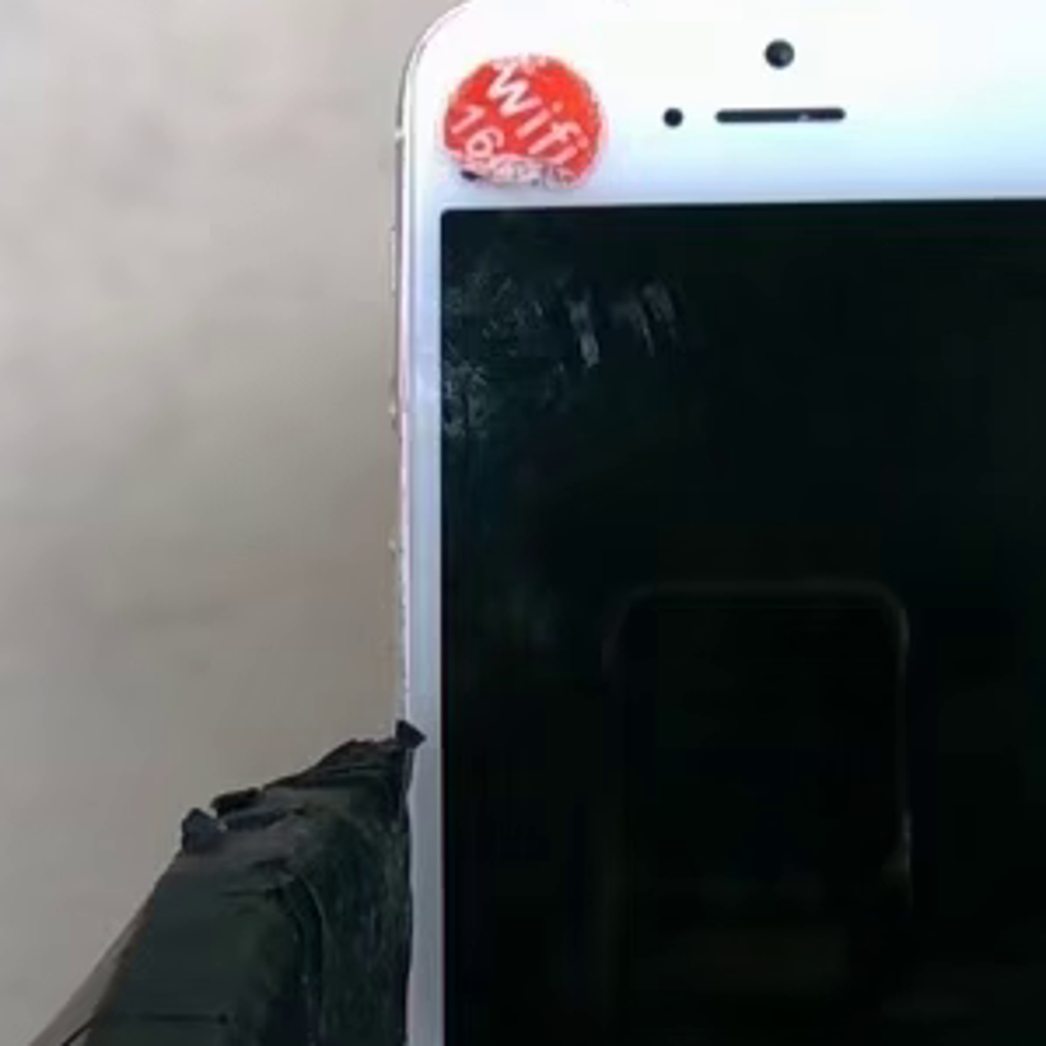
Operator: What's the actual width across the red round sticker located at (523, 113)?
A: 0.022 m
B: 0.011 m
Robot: B
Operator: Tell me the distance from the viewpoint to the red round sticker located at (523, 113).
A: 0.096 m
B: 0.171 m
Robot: A
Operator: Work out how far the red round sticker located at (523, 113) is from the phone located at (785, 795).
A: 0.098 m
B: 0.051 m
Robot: B
